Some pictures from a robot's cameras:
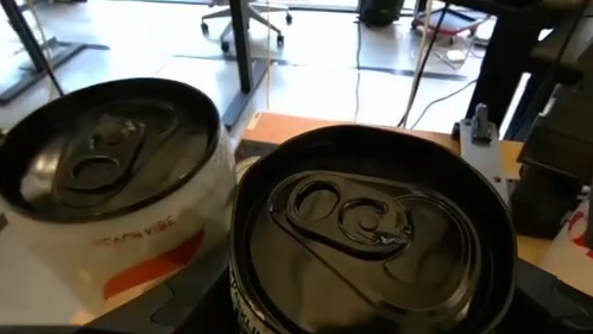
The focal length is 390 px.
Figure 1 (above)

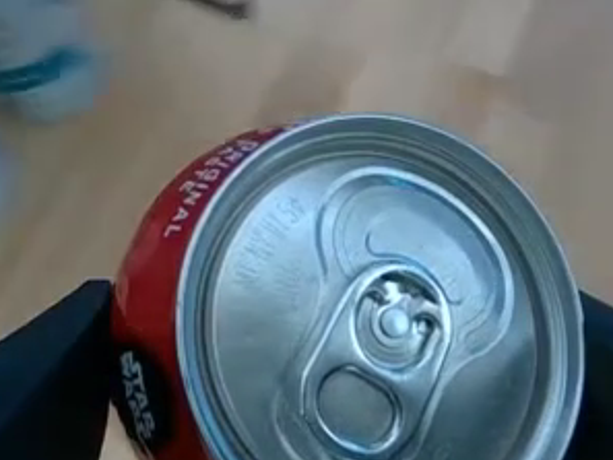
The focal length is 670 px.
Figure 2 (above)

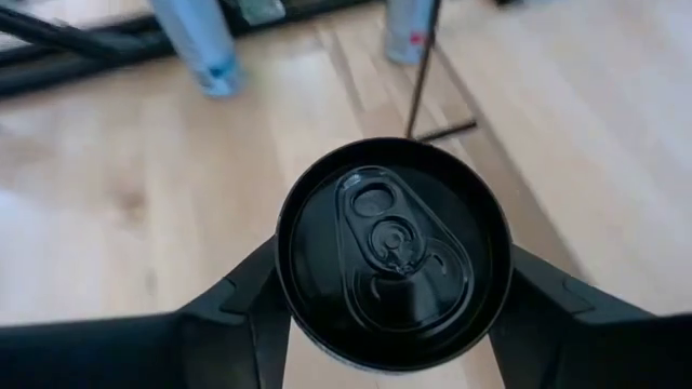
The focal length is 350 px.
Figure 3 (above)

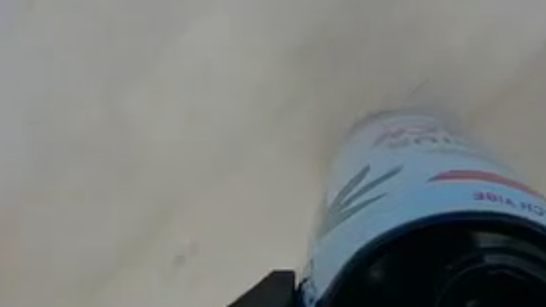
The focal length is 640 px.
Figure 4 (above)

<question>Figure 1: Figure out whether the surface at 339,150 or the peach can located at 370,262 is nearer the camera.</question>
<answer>I'd say the peach can located at 370,262.</answer>
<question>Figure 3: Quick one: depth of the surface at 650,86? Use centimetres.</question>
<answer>22.9 centimetres.</answer>
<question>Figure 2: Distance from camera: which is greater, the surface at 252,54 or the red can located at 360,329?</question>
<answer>The surface at 252,54, it's more distant.</answer>
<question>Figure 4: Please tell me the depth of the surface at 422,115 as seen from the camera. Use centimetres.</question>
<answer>Somewhere near 22.5 centimetres.</answer>
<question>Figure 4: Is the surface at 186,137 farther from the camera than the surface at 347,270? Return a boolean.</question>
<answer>True</answer>
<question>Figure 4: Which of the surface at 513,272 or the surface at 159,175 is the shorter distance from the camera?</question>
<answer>The surface at 513,272 is nearer.</answer>
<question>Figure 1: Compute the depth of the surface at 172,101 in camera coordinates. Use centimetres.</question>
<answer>It's about 10.8 centimetres away.</answer>
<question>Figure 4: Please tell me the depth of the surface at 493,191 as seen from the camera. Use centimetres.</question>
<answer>About 9.7 centimetres from the camera.</answer>
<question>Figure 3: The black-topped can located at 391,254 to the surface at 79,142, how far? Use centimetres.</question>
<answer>Approximately 45.9 centimetres.</answer>
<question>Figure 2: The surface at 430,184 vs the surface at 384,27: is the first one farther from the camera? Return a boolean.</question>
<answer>False</answer>
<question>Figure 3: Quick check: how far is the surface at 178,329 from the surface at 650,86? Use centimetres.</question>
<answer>Just about 30.1 centimetres.</answer>
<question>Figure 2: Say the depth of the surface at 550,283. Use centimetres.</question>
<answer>Approximately 8.8 centimetres.</answer>
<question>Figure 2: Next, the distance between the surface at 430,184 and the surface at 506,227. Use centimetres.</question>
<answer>My estimate is 1.1 centimetres.</answer>
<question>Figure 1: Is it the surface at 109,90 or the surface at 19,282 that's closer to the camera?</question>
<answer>Closer: the surface at 109,90</answer>
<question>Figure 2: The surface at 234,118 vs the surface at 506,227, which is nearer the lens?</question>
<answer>Should be the surface at 506,227.</answer>
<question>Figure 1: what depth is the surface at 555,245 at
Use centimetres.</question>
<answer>Approximately 37.8 centimetres.</answer>
